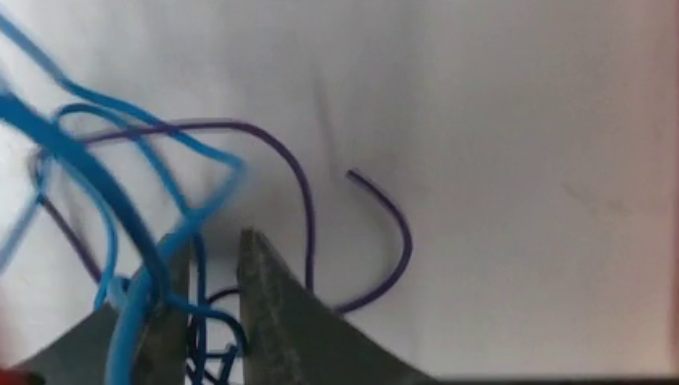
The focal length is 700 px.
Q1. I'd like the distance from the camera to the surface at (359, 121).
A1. about 14 cm

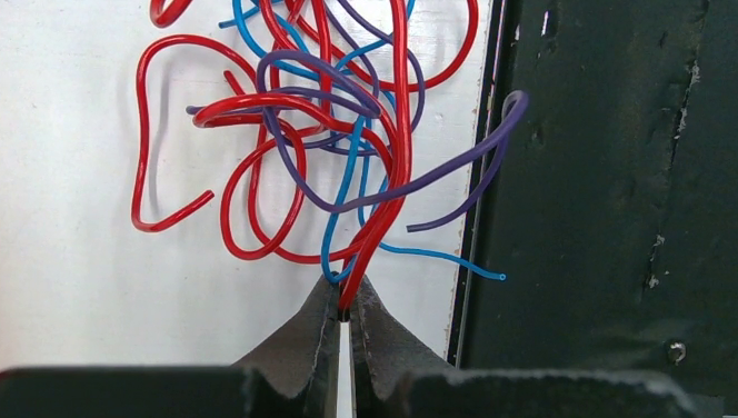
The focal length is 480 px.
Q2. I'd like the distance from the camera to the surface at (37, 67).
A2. about 16 cm

